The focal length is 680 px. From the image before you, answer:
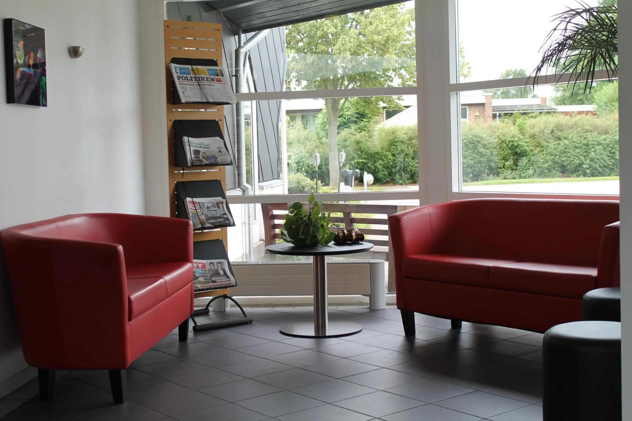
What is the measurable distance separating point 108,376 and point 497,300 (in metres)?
2.25

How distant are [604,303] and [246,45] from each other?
3.90 meters

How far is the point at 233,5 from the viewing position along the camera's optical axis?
5.83 metres

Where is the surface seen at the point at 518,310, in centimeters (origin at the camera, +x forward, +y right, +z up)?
(394, 118, -58)

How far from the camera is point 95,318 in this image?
323 cm

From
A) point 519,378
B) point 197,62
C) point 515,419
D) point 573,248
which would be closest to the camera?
point 515,419

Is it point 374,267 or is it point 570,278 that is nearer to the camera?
point 570,278

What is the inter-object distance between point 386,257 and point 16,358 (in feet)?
9.75

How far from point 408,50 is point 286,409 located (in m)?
3.44

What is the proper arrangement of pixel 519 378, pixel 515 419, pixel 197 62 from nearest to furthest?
pixel 515 419 → pixel 519 378 → pixel 197 62

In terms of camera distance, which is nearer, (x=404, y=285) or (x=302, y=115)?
(x=404, y=285)

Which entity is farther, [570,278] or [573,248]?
[573,248]

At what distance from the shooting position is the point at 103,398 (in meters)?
3.33

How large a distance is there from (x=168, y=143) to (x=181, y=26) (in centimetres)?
92

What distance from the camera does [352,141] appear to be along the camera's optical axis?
5.67 m

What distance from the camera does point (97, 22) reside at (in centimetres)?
476

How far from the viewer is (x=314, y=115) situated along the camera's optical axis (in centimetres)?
569

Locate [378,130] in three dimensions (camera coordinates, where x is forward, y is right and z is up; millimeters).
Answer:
(5645, 517, 666)

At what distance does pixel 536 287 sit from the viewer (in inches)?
151

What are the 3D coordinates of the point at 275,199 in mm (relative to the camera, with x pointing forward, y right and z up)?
(5707, -338, 97)

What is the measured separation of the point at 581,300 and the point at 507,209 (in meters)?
1.21

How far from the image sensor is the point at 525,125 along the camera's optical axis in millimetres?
5195

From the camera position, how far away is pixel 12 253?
3275mm
